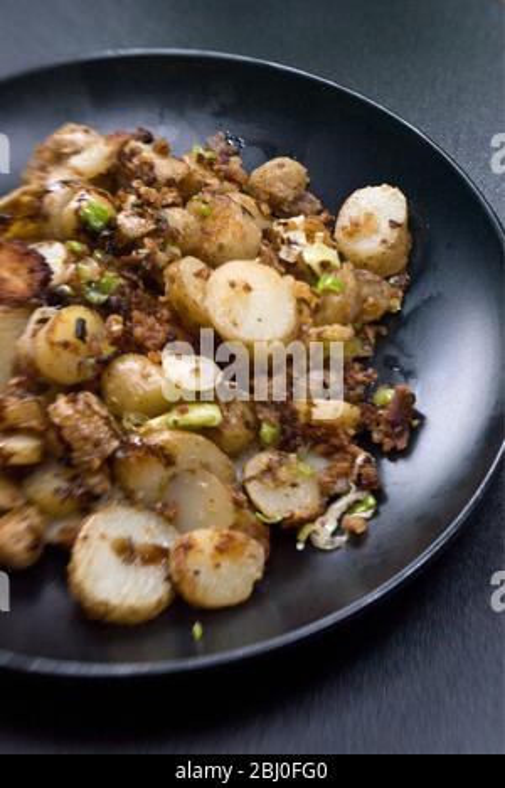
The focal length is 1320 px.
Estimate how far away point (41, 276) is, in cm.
50.1
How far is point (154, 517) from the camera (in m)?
0.467
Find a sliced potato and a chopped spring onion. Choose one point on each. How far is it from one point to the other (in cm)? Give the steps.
Sliced potato: at (123, 566), depth ≈ 45.2 cm
Chopped spring onion: at (189, 418), depth ≈ 48.2 cm
Offset in the image plane ≈ 5.4 cm
Depth offset = 48.2 − 45.2 = 3.0 cm
Straight-line distance = √(offset in the image plane² + depth offset²) = √(5.4² + 3.0²) = 6.2 cm
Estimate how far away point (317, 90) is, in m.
0.603
